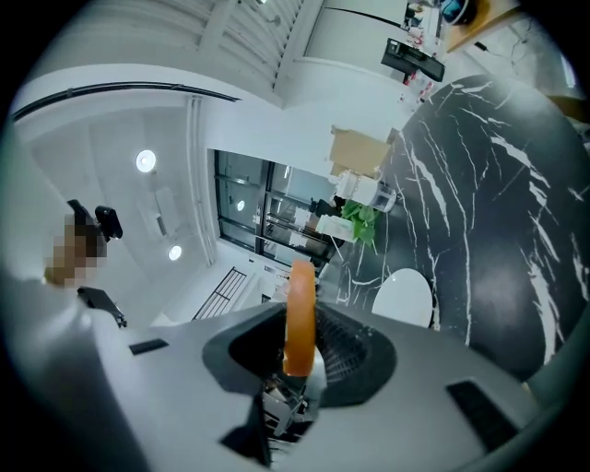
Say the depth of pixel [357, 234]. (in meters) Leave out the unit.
0.50
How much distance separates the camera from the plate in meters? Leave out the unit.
0.20
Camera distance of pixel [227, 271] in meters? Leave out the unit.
5.26
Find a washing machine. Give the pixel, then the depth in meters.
washing machine not found
